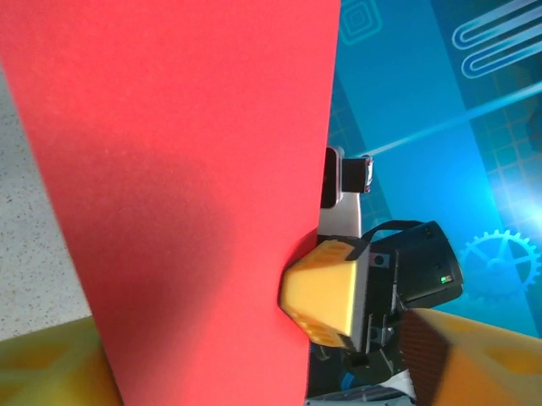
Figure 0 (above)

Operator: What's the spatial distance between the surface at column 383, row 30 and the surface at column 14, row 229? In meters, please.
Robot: ~0.640 m
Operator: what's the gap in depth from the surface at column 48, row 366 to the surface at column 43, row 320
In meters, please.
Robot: ~0.296 m
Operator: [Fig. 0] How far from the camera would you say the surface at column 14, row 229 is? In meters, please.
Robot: ~0.363 m
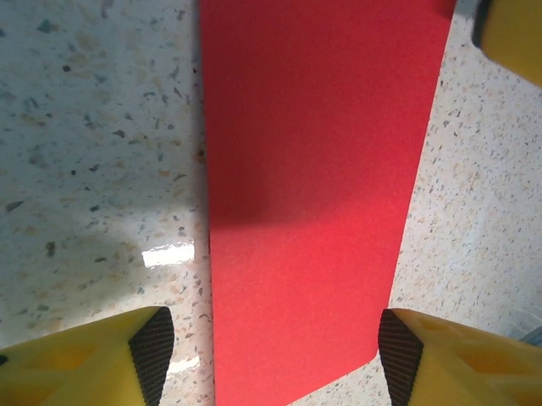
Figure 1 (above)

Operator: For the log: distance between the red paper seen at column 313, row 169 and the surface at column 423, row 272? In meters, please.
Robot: ~0.120 m
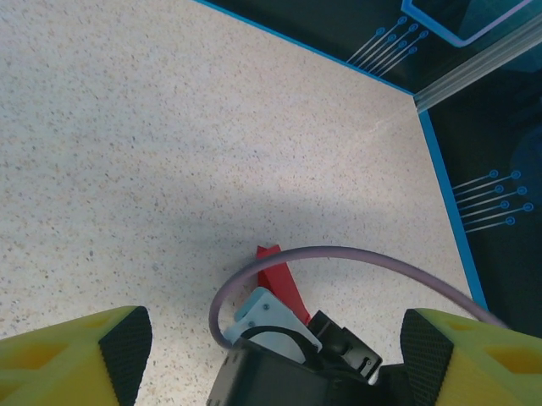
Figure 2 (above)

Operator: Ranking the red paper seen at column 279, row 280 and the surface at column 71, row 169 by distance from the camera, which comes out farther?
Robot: the red paper seen at column 279, row 280
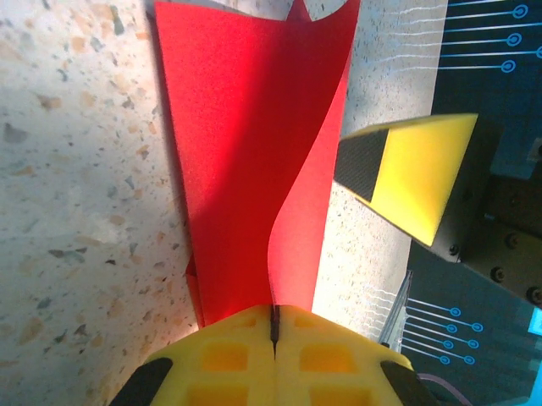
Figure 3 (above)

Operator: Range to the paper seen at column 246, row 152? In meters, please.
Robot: ~0.093 m
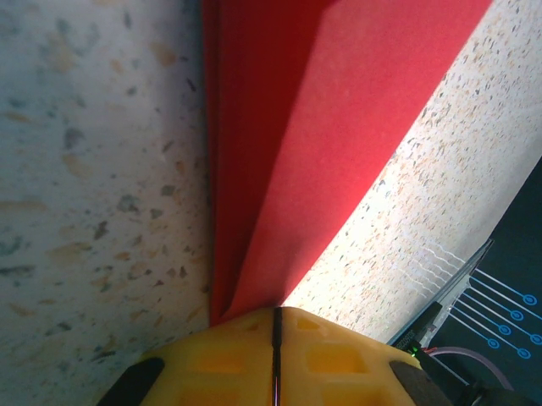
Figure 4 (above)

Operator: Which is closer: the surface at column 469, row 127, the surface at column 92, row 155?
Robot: the surface at column 92, row 155
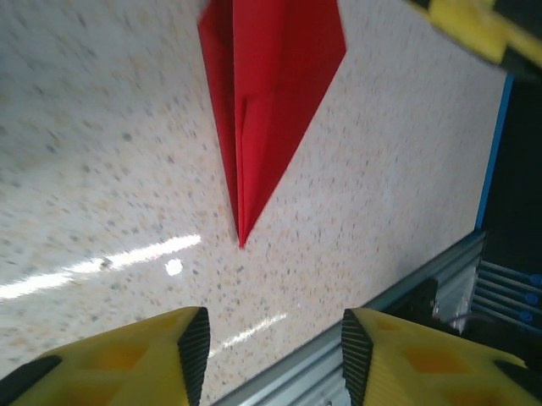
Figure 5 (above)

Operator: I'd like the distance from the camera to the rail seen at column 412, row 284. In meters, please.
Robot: ~0.426 m
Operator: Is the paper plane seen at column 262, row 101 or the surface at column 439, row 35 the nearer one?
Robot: the paper plane seen at column 262, row 101
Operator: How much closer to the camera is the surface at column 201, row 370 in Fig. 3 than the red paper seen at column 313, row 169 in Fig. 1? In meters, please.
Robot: 0.061 m
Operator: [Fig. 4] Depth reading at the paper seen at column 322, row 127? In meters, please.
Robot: ~0.058 m
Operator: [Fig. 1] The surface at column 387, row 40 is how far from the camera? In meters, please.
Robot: ~0.121 m
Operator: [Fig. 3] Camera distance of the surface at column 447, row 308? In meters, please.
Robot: ~0.622 m
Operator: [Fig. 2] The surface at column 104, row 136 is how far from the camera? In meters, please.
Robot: ~0.369 m
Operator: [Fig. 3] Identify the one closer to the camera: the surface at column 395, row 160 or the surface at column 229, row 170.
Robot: the surface at column 229, row 170
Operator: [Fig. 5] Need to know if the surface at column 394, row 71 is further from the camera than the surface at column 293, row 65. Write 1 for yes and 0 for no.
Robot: 1
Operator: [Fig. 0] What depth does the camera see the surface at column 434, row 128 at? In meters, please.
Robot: ~0.602 m
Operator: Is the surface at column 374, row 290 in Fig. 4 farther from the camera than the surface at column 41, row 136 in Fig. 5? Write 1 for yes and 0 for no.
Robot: 1
